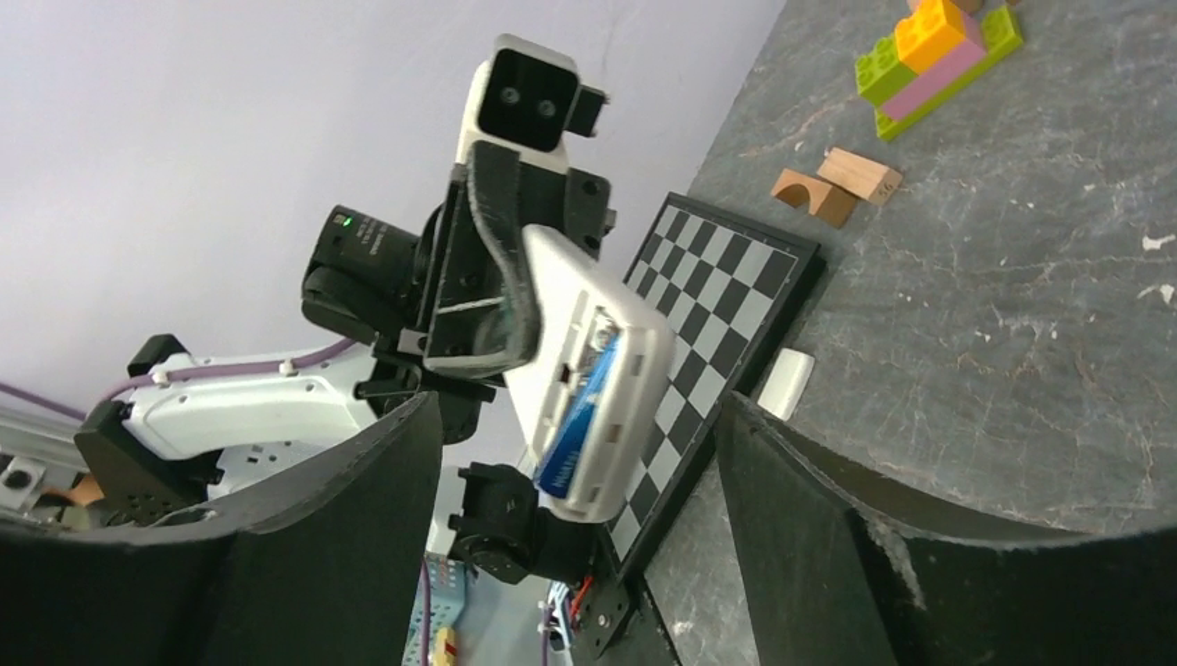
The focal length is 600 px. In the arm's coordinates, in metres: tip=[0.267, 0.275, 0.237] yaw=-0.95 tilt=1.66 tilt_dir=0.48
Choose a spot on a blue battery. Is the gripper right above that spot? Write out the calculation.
Blue battery: at (572, 418)
Where the gripper would land: (579, 402)
Gap right in the picture ≈ 0.003 m
Gap up in the picture ≈ -0.008 m
Picture right, in the arm's axes = (cos(yaw), sin(yaw)) = (cos(-0.95), sin(-0.95)) = (0.582, -0.813)
Picture up, in the arm's axes = (-sin(yaw), cos(yaw)) = (0.813, 0.582)
Move = gap right · picture right + gap up · picture up = 0.003 · (0.582, -0.813) + (-0.008) · (0.813, 0.582) = (-0.005, -0.007) m
Goal = tip + move = (0.267, 0.275) + (-0.005, -0.007) = (0.262, 0.268) m
Length of the move = √((-0.005)² + (-0.007)²) = 0.009 m
Lined up (within 0.02 m)? 0.009 < 0.02, so yes
